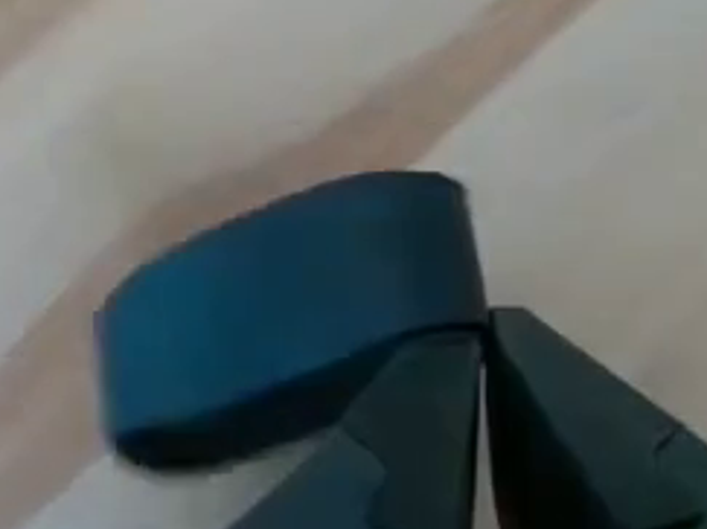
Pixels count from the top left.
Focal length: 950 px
> The point at column 91, row 329 — depth?
A: 0.141 m B: 0.080 m
A
> If I'm looking through this camera, how far away is the point at column 1, row 382?
A: 0.096 m B: 0.141 m C: 0.208 m D: 0.065 m
B
> what depth is the point at column 679, row 388 at
A: 0.090 m B: 0.044 m C: 0.063 m D: 0.130 m
D
> Give me the range from the camera to the point at column 27, row 434.
A: 0.924 m B: 0.139 m C: 0.492 m D: 0.262 m
B
> How far from the camera would you say the point at column 536, row 106 is?
A: 0.605 m B: 0.371 m C: 0.140 m D: 0.228 m
C
> Where along the depth axis is the point at column 679, row 1, counting from the camera?
A: 0.259 m B: 0.141 m C: 0.477 m
B
> Depth estimate for the point at column 167, row 170, please.
A: 0.145 m B: 0.102 m
A
> How far would I have to move to get from the point at column 27, row 434 to the point at column 679, row 388 in a straight line?
A: 0.092 m B: 0.161 m
A
